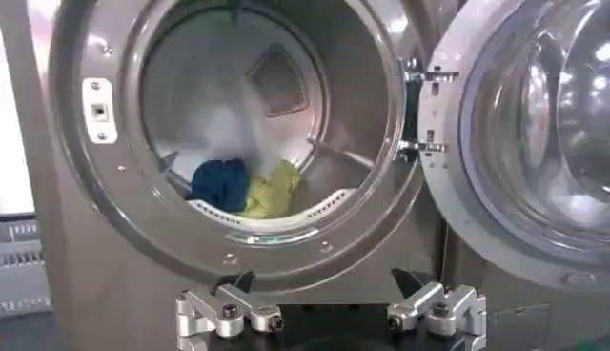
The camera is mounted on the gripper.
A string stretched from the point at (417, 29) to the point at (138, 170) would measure 0.144 m.
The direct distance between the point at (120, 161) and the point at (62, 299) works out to 0.070 m.
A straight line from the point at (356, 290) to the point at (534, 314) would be 0.137 m long.
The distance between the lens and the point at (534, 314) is 0.215 m.
